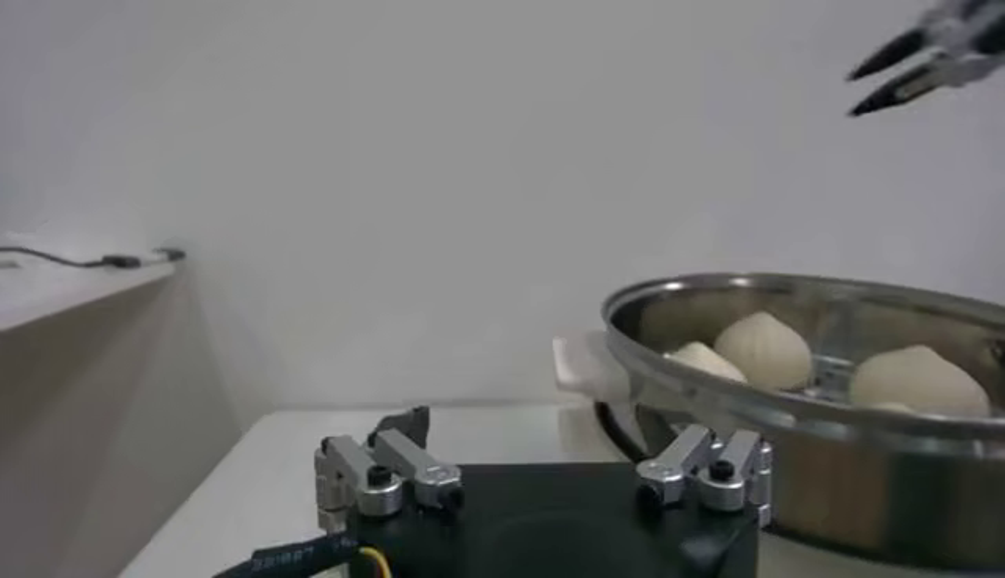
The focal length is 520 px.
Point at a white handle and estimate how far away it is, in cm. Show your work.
Location: (591, 376)
Opposite edges: (556, 373), (619, 364)
Size in the image = sqrt((619 - 556)^2 + (373 - 364)^2) = 64 px
Real size ≈ 4.0 cm
Depth = focal length * real size / size in the image = 520 * 4.0 / 64 = 32.5 cm
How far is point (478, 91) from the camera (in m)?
0.617
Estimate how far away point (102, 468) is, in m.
0.714
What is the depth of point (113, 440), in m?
0.705
